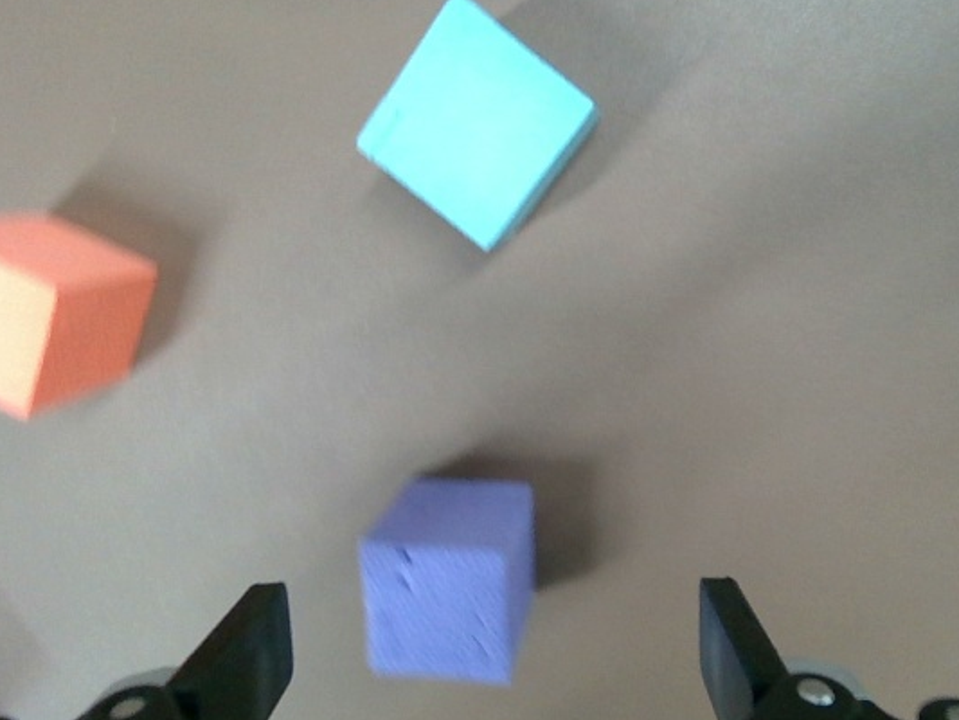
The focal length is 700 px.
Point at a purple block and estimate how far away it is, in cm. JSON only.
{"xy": [450, 553], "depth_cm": 26.6}
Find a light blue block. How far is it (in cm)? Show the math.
Pixel: (477, 125)
Edge pixels: (418, 195), (531, 51)
Span in the image = √((531 - 418)² + (195 - 51)²) = 183 px
True span ≈ 6.1 cm
Depth = focal length × true span / span in the image = 700 × 6.1 / 183 = 23.3 cm
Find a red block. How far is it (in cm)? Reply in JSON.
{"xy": [58, 297], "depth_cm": 27.1}
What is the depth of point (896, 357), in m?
0.288
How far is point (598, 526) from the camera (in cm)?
32.6
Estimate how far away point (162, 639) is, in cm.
37.9
